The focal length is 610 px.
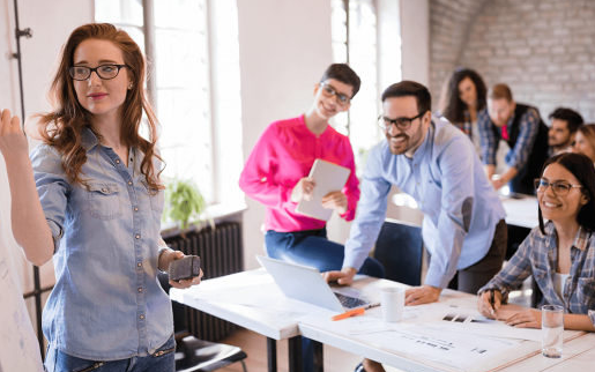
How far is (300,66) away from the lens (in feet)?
15.6

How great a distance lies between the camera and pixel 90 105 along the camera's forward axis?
1.46 m

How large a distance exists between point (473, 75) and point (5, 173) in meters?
3.46

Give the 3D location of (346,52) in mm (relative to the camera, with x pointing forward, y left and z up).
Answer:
(5896, -467, 1285)

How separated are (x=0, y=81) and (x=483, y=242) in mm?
2237

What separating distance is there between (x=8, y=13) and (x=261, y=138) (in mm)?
1283

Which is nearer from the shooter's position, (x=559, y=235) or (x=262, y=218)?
(x=559, y=235)

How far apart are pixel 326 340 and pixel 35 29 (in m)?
2.03

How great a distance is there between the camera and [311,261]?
2882mm

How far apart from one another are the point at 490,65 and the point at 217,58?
3855 mm

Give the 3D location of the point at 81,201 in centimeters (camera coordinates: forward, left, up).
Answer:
(142, 50, -4)

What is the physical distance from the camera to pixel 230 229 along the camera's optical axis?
408cm

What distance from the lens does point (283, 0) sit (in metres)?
4.54

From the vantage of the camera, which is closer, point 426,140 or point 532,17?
point 426,140

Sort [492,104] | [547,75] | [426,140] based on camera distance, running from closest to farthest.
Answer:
[426,140]
[492,104]
[547,75]

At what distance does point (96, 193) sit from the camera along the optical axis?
56.7 inches

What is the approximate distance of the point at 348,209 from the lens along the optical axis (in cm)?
315

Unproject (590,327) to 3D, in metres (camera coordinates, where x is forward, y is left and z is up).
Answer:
(1.84, -0.88, -0.42)

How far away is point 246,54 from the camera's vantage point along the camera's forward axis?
422 cm

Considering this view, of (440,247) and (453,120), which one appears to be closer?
(440,247)

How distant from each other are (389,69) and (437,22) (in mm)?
840

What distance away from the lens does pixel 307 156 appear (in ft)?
10.0

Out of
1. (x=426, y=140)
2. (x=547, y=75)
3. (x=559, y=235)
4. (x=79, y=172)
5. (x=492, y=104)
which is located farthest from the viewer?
(x=547, y=75)
